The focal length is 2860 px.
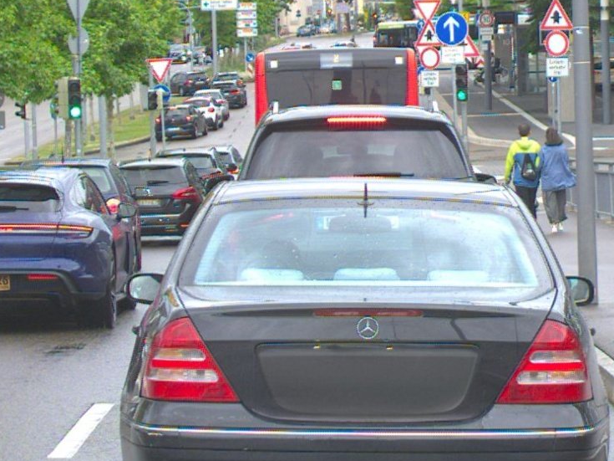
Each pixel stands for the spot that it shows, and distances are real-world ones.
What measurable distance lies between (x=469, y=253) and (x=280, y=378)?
1.41 m

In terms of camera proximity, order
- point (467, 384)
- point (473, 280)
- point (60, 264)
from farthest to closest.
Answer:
point (60, 264)
point (473, 280)
point (467, 384)

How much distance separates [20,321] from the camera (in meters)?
23.7

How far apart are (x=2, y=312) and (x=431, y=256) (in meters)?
14.8

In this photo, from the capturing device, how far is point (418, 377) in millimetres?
9207

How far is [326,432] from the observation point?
917 cm

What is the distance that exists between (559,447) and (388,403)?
57cm

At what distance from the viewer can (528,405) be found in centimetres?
929

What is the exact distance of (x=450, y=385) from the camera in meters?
9.26

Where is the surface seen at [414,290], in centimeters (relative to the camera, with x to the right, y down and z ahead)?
(37, 21, 989)

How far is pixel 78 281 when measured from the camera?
23545 millimetres

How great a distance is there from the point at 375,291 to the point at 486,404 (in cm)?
92

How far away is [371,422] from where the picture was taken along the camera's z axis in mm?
9216

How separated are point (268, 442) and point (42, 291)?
14313 millimetres

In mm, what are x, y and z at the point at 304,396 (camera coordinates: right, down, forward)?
(-9, 513, 8938)

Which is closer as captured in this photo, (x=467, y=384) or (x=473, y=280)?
(x=467, y=384)

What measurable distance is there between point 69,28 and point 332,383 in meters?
48.0

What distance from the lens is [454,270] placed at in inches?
383

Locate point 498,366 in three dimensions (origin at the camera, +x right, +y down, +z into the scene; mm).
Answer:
(615, 435, 9187)

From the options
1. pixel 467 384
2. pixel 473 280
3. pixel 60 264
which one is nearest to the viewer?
pixel 467 384

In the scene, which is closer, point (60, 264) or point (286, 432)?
point (286, 432)

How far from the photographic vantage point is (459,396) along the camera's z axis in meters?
9.17
